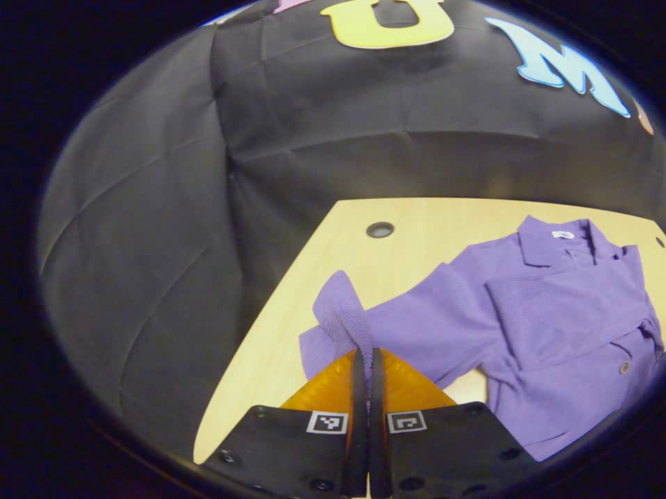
the sleeve at <408, 323> distance from lens (cm) = 24.5
the tabletop at <311, 269> observed depth (cm) = 40.4
pixel <494, 108> z distance from camera (cm) = 29.2
depth at pixel <246, 337> (cm) = 30.9
more distant: pixel <302, 245> or pixel <490, 170> = pixel <302, 245>
pixel <247, 378> vs pixel <232, 256> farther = pixel <232, 256>
range to pixel <442, 249> (cm) = 33.9
